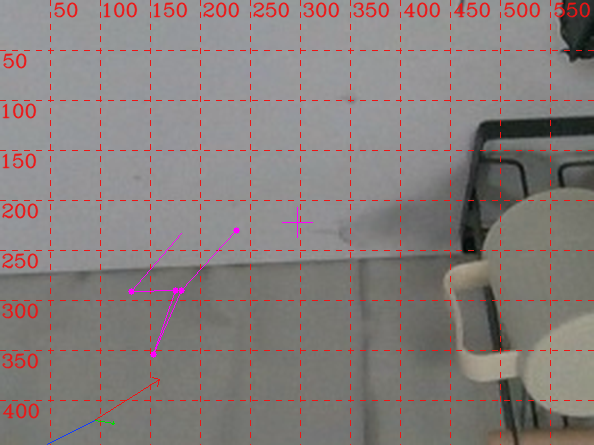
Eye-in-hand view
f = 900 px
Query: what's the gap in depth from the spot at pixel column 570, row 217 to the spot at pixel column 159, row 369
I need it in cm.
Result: 12.4 centimetres
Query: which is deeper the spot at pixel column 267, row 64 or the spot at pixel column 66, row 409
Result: The spot at pixel column 66, row 409
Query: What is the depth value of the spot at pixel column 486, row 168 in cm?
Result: 54.6 centimetres
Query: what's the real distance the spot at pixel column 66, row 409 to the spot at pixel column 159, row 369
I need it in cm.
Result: 6.4 centimetres
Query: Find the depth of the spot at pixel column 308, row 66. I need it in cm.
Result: 47.7 centimetres
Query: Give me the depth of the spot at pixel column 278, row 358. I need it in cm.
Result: 58.5 centimetres
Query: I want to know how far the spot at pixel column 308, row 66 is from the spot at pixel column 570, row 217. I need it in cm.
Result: 15.7 centimetres
